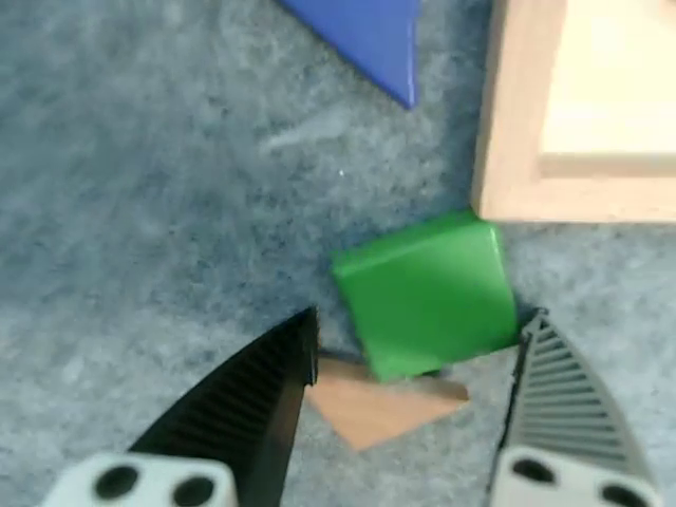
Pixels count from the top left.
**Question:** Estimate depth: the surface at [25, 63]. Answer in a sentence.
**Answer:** The z-distance from the camera to the surface at [25, 63] is 3.7 in.

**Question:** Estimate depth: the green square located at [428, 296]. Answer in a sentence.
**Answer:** The z-distance from the camera to the green square located at [428, 296] is 4.3 in.

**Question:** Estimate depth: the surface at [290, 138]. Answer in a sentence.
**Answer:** The z-distance from the camera to the surface at [290, 138] is 3.9 in.

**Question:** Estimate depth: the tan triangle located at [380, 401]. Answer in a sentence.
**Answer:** The z-distance from the camera to the tan triangle located at [380, 401] is 4.9 in.

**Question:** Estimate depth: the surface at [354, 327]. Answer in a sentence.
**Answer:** The z-distance from the camera to the surface at [354, 327] is 4.8 in.

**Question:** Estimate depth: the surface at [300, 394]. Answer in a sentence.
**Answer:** The z-distance from the camera to the surface at [300, 394] is 4.5 in.

